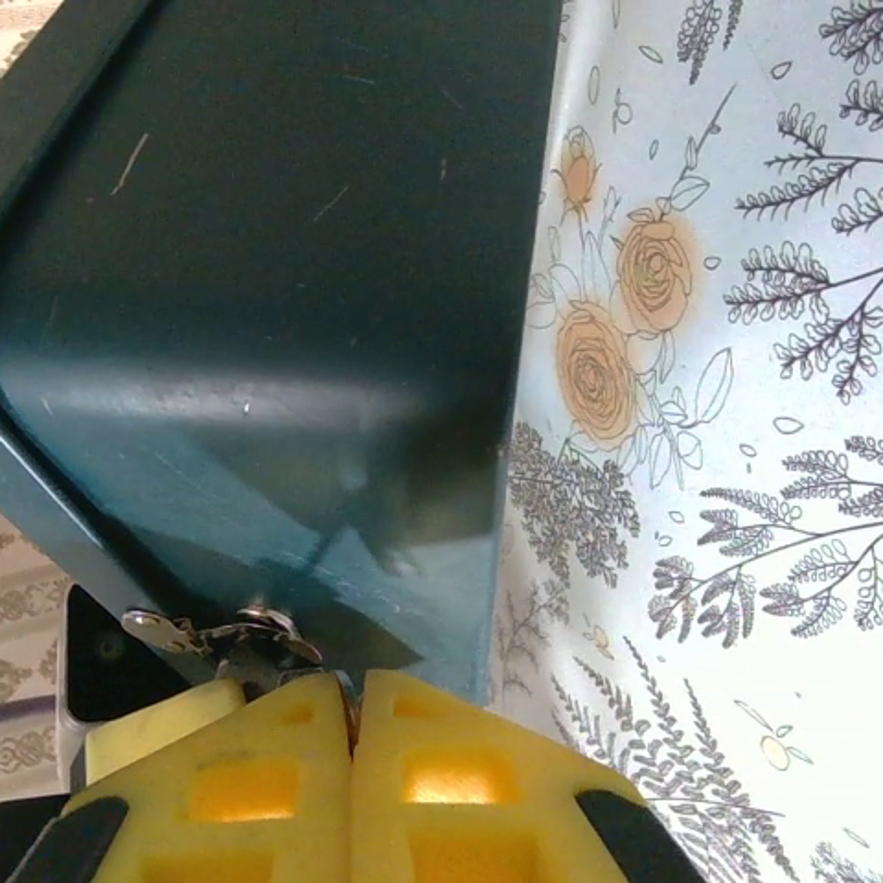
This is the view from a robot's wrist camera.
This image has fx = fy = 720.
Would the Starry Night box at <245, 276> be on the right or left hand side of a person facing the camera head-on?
Right
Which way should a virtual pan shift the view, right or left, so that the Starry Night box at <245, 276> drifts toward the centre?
Left
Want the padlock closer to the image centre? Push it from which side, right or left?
Left
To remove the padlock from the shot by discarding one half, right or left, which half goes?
Left
